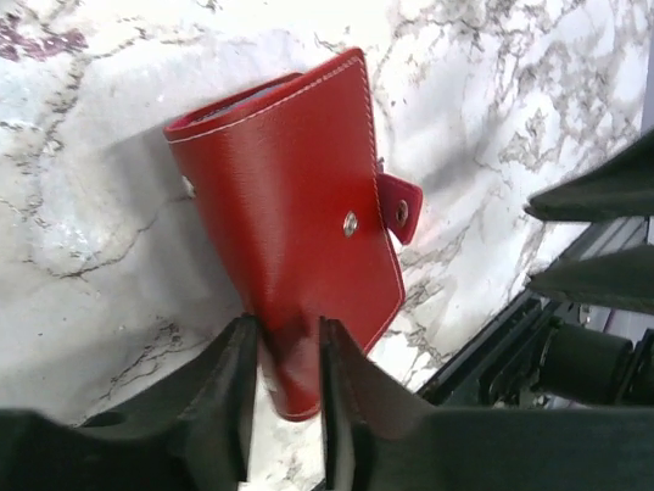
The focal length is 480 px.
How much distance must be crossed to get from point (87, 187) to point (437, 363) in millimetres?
235

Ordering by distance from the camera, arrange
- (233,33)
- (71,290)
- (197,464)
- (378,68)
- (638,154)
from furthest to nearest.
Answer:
1. (378,68)
2. (638,154)
3. (233,33)
4. (71,290)
5. (197,464)

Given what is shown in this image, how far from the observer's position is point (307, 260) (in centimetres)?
14.7

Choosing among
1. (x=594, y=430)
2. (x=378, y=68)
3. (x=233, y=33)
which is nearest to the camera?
(x=594, y=430)

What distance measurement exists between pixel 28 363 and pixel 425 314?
206 mm

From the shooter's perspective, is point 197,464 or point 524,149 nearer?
point 197,464

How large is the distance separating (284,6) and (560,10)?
25.4 centimetres

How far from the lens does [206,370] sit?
97mm

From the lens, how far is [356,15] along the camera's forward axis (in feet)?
0.65

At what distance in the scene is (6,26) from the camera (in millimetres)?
114

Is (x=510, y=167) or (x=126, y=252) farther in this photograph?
(x=510, y=167)

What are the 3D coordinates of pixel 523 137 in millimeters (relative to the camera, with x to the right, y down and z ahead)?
(132, -73, 330)

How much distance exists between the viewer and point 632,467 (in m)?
0.03

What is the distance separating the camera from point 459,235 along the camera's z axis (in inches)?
11.45

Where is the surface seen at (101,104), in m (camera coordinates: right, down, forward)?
(-0.063, -0.039, 0.132)

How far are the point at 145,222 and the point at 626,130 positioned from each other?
1.718 feet

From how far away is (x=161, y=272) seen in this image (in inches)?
6.04

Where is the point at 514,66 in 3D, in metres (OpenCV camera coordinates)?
(0.116, -0.111, 0.305)

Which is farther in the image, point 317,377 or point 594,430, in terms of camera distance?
point 317,377

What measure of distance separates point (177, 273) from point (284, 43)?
0.09 meters

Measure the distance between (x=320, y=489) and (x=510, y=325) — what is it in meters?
0.21

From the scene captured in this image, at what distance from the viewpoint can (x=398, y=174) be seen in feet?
0.78

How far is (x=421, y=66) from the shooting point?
236mm
